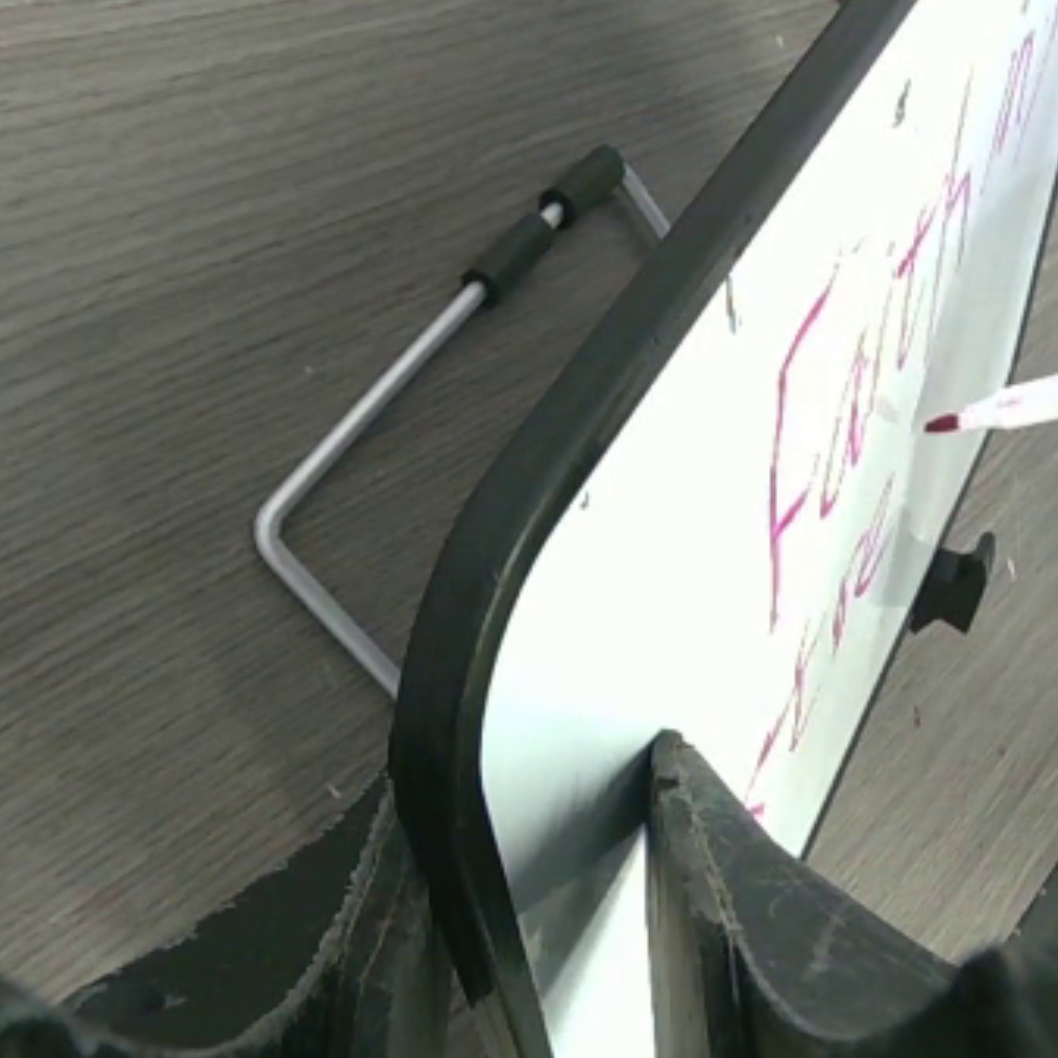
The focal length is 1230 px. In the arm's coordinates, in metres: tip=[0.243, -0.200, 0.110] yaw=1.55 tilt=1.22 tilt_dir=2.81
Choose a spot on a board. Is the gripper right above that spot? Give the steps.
Board: at (690, 549)
Spot straight below the gripper: (200, 812)
Gap right in the image ≈ 0.000 m
Gap up in the image ≈ 0.022 m
Image right, in the arm's axes = (cos(yaw), sin(yaw)) = (cos(1.55), sin(1.55)) = (0.021, 1.000)
Image up, in the arm's axes = (-sin(yaw), cos(yaw)) = (-1.000, 0.021)
Move = gap right · image right + gap up · image up = 0.000 · (0.021, 1.000) + 0.022 · (-1.000, 0.021) = (-0.022, 0.000) m
New position = tip + move = (0.243, -0.200) + (-0.022, 0.000) = (0.221, -0.200) m
Distance to move = √((-0.022)² + 0.000²) = 0.022 m
Lined up (within 0.02 m)? 0.022 ≥ 0.02, so no
